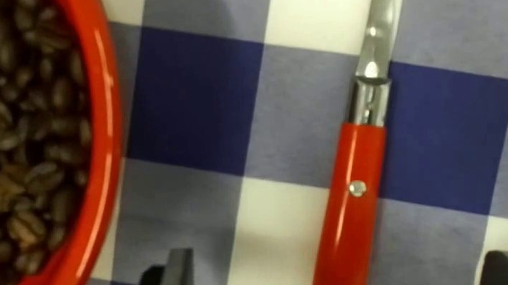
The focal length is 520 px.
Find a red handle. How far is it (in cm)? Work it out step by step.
Pixel: (348, 232)
Edges: (318, 249), (369, 257)
Span in pixels = sqrt((369 - 318)**2 + (257 - 249)**2) = 52 px
Actual span ~ 1.6 cm
Distance from the camera = focal length * actual span / span in pixels = 520 * 1.6 / 52 = 16.0 cm
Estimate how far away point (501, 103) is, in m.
0.165
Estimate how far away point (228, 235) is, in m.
0.178
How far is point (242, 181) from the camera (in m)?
0.175
